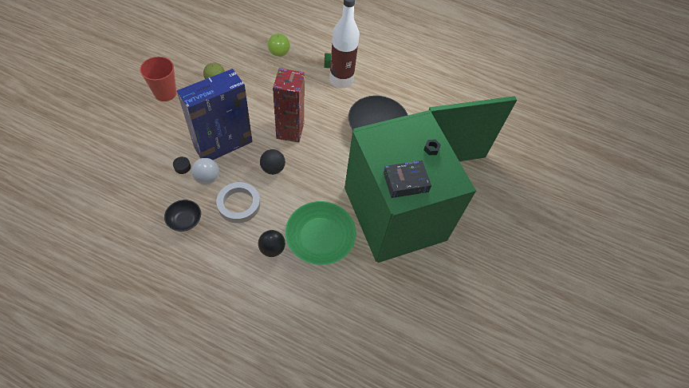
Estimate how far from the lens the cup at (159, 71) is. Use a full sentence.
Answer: The cup at (159, 71) appears at a camera distance of 4.8 ft.
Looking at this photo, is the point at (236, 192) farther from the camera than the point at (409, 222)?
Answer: Yep.
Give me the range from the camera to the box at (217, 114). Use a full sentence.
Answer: The range from the camera to the box at (217, 114) is 4.1 ft.
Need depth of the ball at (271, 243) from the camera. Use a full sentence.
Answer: The camera sees the ball at (271, 243) at a depth of 3.9 ft.
